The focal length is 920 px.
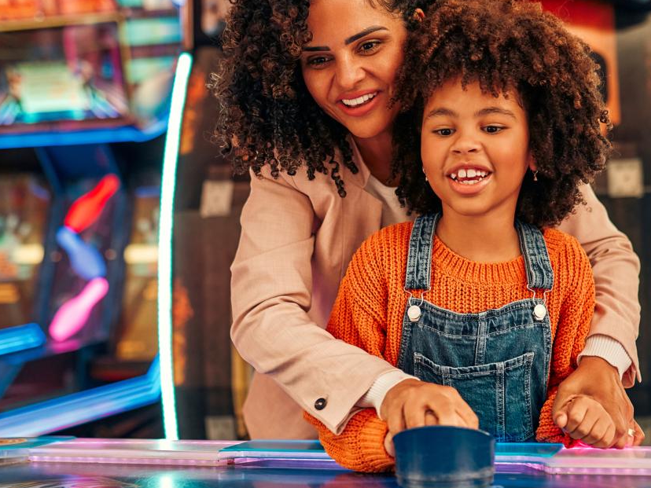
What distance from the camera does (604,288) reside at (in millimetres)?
1152

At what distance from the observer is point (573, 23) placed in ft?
5.73

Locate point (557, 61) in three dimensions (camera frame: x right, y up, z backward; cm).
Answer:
(26, 21, -103)

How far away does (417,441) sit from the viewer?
71 cm

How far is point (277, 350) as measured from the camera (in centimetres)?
102

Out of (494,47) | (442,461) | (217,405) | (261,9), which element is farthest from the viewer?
(217,405)

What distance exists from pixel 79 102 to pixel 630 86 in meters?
2.19

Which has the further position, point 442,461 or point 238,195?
point 238,195

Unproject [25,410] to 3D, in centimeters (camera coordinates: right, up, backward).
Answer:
(-72, -40, -227)

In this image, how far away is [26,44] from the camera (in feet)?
11.0

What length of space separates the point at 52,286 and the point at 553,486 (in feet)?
9.92

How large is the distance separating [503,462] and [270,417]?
57 cm

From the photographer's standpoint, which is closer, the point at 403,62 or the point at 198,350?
the point at 403,62

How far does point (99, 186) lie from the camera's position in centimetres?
345

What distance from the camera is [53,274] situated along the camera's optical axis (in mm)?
3497

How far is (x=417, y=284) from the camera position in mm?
1014

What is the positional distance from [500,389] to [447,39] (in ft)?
1.30

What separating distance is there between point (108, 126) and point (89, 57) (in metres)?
0.27

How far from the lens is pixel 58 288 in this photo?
3460 millimetres

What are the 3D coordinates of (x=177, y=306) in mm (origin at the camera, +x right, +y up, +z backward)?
(-283, -119, -1792)

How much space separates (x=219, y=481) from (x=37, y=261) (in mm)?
2938

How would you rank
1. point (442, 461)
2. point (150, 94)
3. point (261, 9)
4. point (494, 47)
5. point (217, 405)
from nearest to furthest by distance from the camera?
point (442, 461) < point (494, 47) < point (261, 9) < point (217, 405) < point (150, 94)

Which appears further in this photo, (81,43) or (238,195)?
(81,43)
